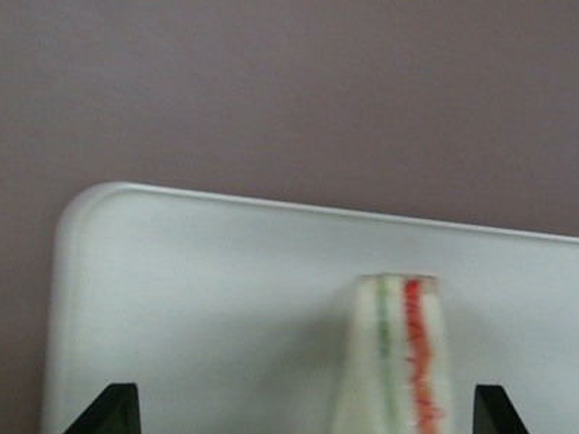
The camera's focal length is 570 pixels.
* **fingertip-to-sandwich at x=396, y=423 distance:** 166 mm
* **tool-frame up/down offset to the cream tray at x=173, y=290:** 22 mm down
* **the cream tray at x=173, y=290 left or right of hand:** left
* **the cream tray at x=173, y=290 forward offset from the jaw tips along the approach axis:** 164 mm
